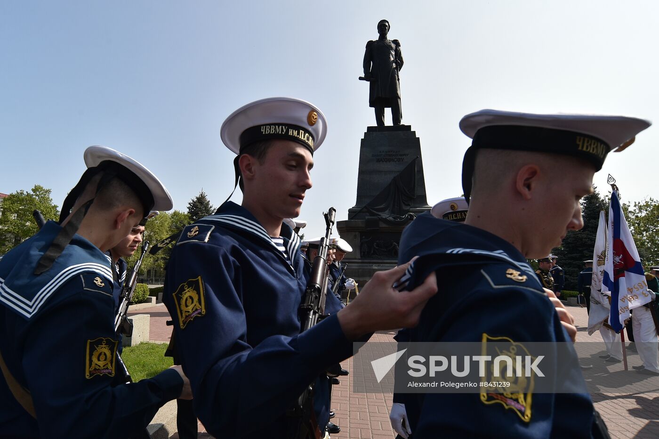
| foreground pick, the rifle @ [128, 296] vs the white sailor cap @ [547, 135] | the white sailor cap |
| the spot at pixel [103, 333] observed depth | 91.4cm |
| distance from camera to the officer in dark uniform @ [507, 271] | 71.0cm |
| the spot at pixel [55, 345] vs the navy blue uniform tunic @ [492, 312] nearer camera | the navy blue uniform tunic @ [492, 312] |
